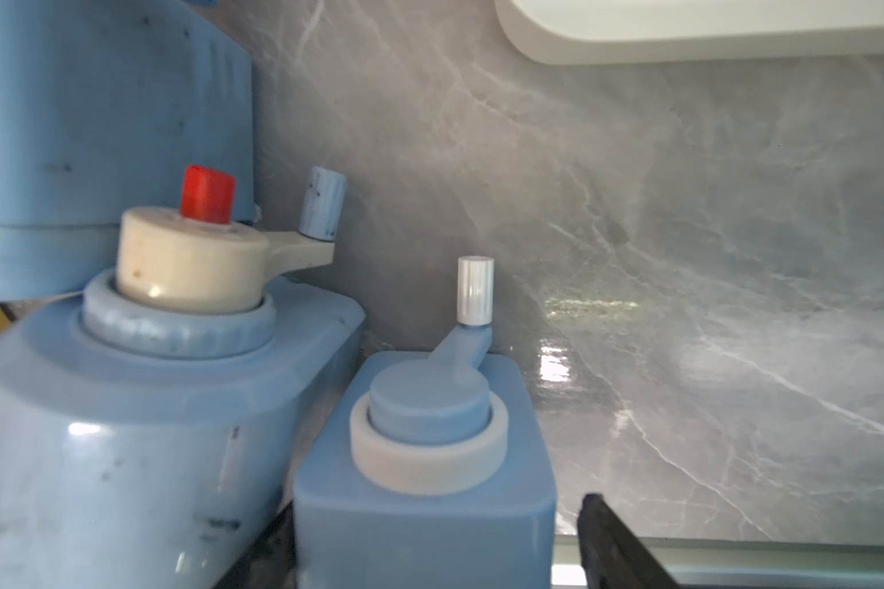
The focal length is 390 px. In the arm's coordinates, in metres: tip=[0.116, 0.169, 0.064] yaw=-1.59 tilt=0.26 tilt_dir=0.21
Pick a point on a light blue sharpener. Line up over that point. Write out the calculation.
Light blue sharpener: pixel (420, 437)
Where the gripper would land: (450, 517)
Gap right in the picture ≈ -0.005 m
Gap up in the picture ≈ 0.029 m
Picture right, in the arm's axes = (cos(yaw), sin(yaw)) = (cos(-1.59), sin(-1.59)) = (-0.019, -1.000)
Picture up, in the arm's axes = (-sin(yaw), cos(yaw)) = (1.000, -0.019)
Move = gap right * picture right + gap up * picture up = -0.005 * (-0.019, -1.000) + 0.029 * (1.000, -0.019) = (0.029, 0.004) m
New position = tip + move = (0.116, 0.169) + (0.029, 0.004) = (0.145, 0.173) m
Length of the move = sqrt(0.029^2 + 0.004^2) = 0.029 m
Already lined up (within 0.02 m)? 0.029 >= 0.02, so no
